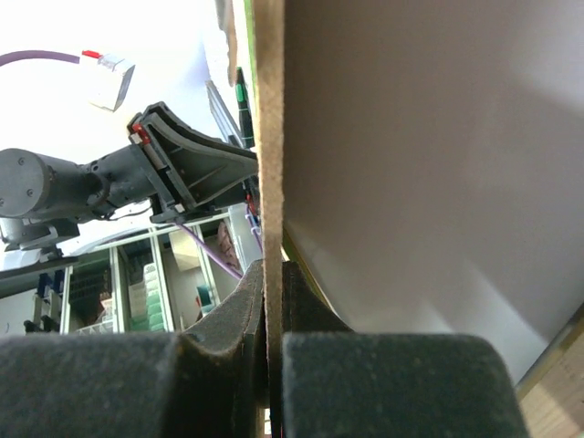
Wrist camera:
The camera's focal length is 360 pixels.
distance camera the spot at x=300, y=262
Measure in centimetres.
approx. 40.8 centimetres
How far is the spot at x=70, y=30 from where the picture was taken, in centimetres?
approx. 59.2 centimetres
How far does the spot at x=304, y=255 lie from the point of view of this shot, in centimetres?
approx. 39.4 centimetres
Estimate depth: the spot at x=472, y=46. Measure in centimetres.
approx. 12.1 centimetres
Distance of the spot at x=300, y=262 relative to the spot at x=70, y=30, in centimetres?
approx. 56.0 centimetres
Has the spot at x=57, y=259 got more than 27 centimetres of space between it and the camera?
yes
